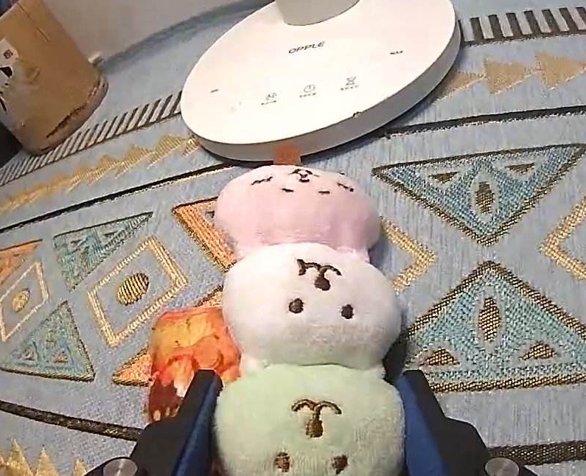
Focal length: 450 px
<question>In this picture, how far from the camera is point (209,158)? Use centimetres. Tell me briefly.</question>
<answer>Measured from the camera, point (209,158) is 23.3 cm away.</answer>
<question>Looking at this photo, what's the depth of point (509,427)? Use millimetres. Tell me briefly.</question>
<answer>Point (509,427) appears at a camera distance of 107 mm.</answer>
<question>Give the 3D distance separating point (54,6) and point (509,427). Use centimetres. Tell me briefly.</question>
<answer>The direct distance between point (54,6) and point (509,427) works out to 43.6 cm.</answer>
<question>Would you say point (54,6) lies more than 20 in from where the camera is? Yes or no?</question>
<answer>No.</answer>
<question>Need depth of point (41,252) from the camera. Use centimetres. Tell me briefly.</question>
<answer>The estimated depth of point (41,252) from the camera is 25.8 cm.</answer>
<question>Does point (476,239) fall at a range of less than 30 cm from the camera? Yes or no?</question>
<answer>Yes.</answer>
